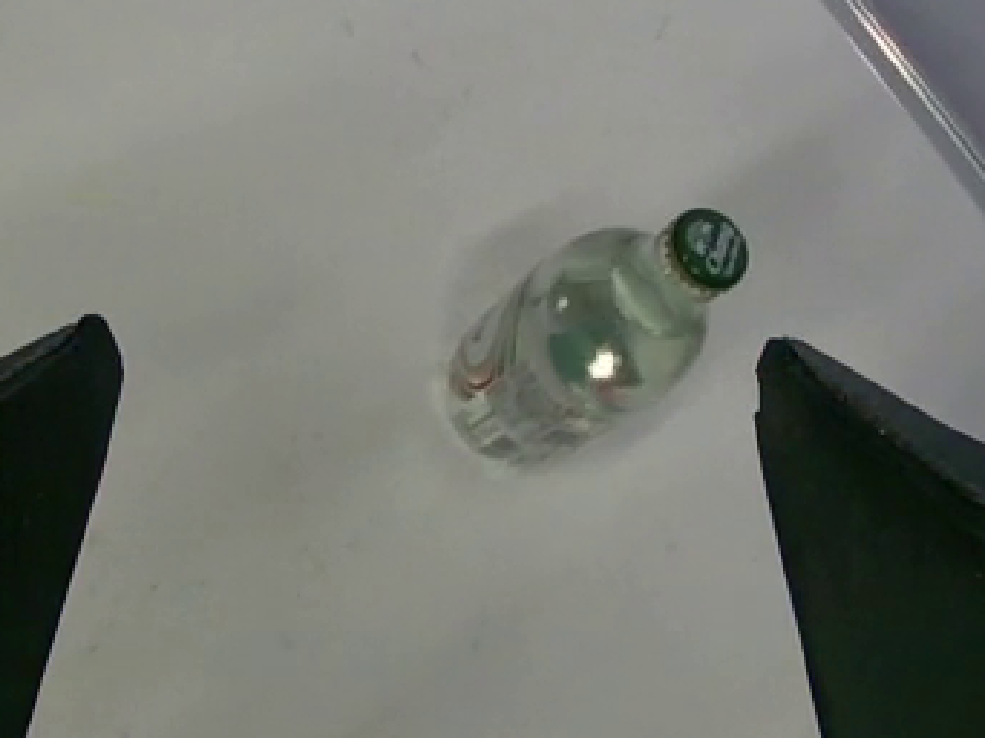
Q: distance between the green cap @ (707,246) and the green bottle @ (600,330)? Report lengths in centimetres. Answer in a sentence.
The distance is about 4.9 centimetres.

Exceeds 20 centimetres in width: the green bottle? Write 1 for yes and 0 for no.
0

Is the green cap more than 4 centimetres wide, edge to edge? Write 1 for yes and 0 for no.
0

